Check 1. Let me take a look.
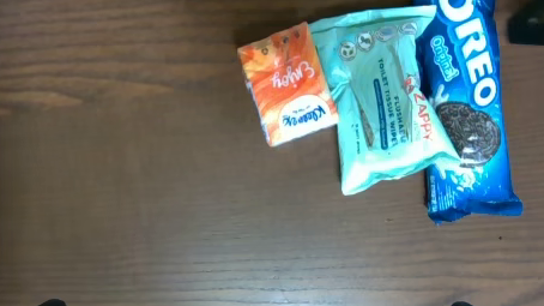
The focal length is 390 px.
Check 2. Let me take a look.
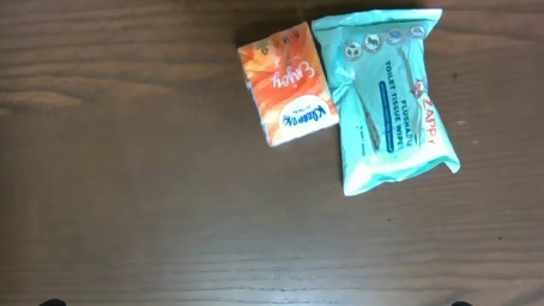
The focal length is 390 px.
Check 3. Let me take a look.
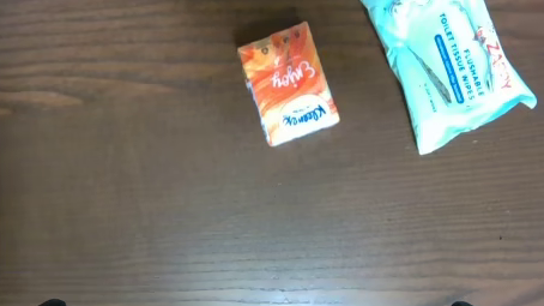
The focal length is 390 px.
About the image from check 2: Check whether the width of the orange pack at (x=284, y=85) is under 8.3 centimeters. Yep
